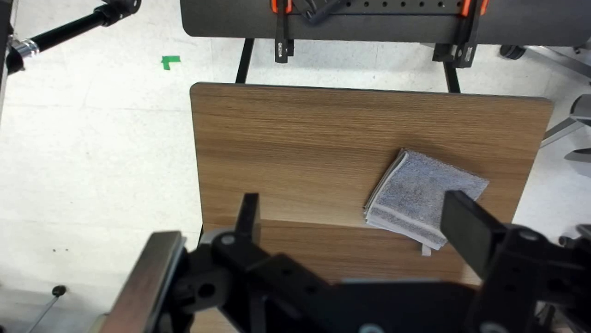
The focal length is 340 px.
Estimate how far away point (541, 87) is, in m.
1.268
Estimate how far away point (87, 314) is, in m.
2.110
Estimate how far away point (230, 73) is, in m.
1.340
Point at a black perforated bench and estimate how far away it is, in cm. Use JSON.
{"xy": [392, 25], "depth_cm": 55.5}
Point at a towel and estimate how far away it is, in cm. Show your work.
Pixel: (418, 189)
Endpoints: (404, 235), (444, 163)
Size in the image = sqrt((444 - 404)**2 + (235 - 163)**2) = 82 px
Physical size ~ 17.0 cm
Distance = focal length * physical size / size in the image = 340 * 17.0 / 82 = 70.5 cm
